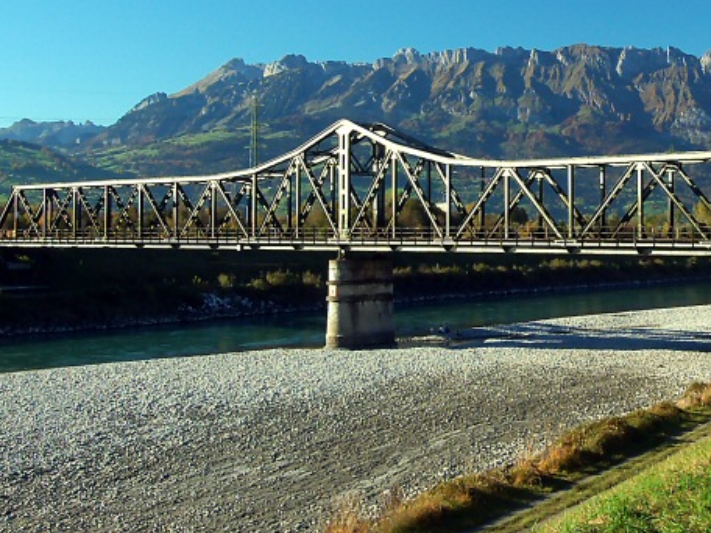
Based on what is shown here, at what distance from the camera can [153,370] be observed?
41799 mm

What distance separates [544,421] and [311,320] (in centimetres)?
4727

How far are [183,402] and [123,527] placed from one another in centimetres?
1387

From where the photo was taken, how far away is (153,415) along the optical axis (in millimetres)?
29672

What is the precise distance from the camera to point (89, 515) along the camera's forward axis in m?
18.9

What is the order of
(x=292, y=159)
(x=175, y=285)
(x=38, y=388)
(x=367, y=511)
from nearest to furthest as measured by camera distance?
(x=367, y=511) → (x=38, y=388) → (x=292, y=159) → (x=175, y=285)

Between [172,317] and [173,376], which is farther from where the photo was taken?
[172,317]

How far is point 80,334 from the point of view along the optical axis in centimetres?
6526

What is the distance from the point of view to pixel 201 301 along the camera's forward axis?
257 ft

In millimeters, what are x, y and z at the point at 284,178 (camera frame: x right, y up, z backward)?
(-5511, 6977, -67676)

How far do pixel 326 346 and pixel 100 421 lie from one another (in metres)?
24.1

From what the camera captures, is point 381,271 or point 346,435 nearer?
point 346,435

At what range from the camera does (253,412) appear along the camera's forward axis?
97.1 ft

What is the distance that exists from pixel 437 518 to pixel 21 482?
37.8 feet

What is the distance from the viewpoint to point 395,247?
50606mm

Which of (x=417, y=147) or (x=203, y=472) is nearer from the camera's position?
(x=203, y=472)

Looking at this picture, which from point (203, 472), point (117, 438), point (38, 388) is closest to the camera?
point (203, 472)

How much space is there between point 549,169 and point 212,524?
3461cm

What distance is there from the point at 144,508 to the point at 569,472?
9.44 meters

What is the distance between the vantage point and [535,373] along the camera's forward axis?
122ft

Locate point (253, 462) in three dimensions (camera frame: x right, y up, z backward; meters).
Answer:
(-2.69, -5.24, -22.98)

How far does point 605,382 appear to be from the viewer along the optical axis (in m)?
34.3

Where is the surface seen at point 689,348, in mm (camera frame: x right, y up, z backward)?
(18493, -4532, -45326)
